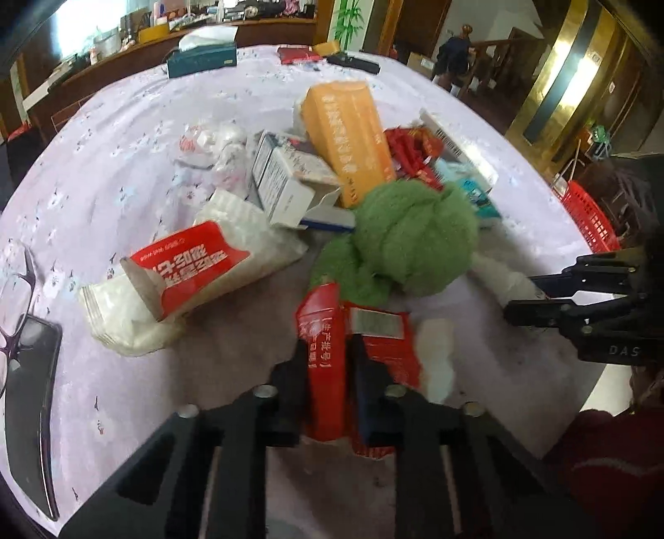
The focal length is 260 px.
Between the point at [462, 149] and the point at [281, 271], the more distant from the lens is the point at [462, 149].
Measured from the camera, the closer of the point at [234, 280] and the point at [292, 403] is the point at [292, 403].
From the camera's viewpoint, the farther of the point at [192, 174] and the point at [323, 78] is the point at [323, 78].
